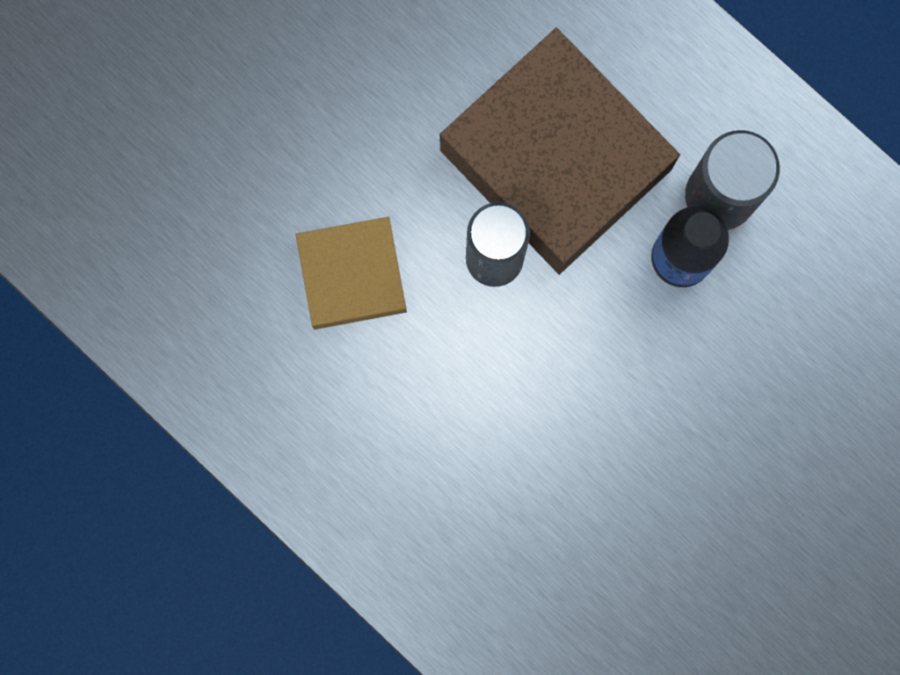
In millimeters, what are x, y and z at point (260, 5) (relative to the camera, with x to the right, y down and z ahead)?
(-176, -309, 1631)

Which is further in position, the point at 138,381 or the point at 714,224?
the point at 138,381

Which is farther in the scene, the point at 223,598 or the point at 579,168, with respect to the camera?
the point at 223,598

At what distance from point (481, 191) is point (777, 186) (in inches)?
10.73

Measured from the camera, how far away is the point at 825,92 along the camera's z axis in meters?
2.49

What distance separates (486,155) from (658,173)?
0.15 metres

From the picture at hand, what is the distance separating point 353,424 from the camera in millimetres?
1582

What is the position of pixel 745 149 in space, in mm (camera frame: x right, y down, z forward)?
(251, -159, 1489)

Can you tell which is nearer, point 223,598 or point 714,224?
point 714,224

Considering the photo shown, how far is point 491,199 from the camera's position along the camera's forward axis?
1582mm

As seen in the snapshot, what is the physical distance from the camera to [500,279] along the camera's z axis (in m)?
1.55

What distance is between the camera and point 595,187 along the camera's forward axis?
1.54 metres

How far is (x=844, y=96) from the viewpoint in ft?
8.17

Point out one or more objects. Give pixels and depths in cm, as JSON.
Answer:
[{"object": "can", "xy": [734, 177], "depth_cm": 148.6}]

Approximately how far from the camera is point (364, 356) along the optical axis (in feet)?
5.22

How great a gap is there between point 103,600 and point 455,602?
0.98m

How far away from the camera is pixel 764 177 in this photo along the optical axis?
148.6cm

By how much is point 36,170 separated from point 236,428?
0.30 meters
